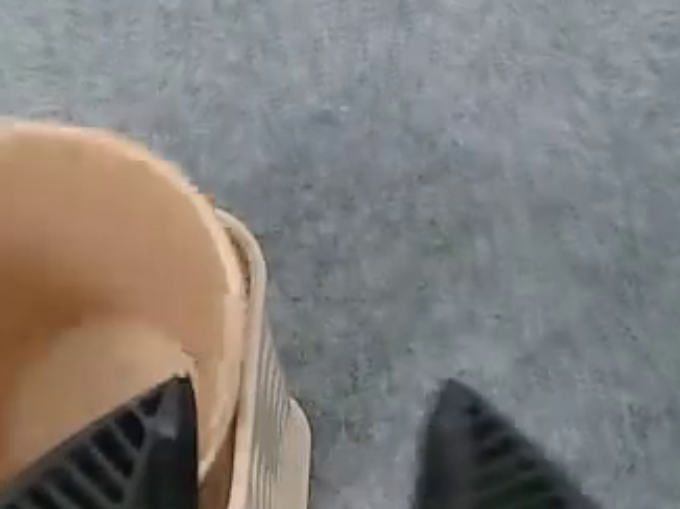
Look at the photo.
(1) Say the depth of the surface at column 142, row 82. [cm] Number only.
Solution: 39.2
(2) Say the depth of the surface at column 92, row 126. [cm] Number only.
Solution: 38.6
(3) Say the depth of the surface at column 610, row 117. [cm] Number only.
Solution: 37.4
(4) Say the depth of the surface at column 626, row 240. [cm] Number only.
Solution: 35.5
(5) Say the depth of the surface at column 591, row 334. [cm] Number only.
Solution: 34.2
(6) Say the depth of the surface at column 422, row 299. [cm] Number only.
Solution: 34.9
